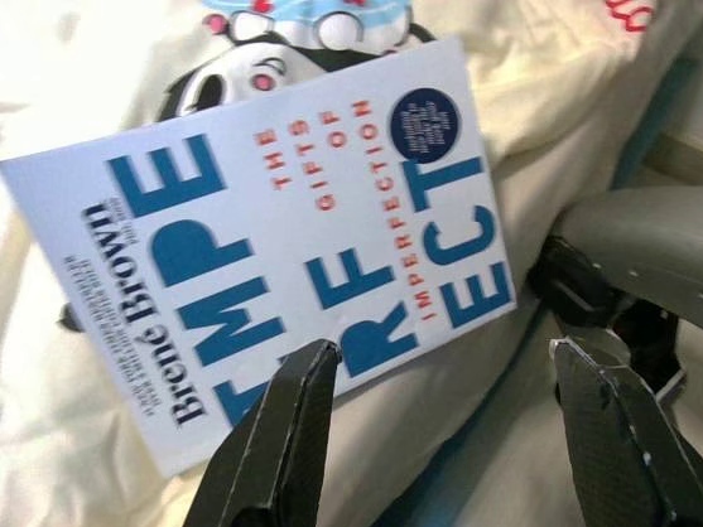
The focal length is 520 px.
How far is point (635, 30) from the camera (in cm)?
36.0
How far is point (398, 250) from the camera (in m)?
0.247
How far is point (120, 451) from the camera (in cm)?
22.1
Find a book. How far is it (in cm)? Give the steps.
Position in the image: (220, 238)
Endpoints: (78, 320), (495, 204)
Apparent span = √((495 - 78)² + (320 - 204)²) = 433 px
True span ≈ 19.0 cm
Depth = focal length × true span / apparent span = 520 × 19.0 / 433 = 22.8 cm
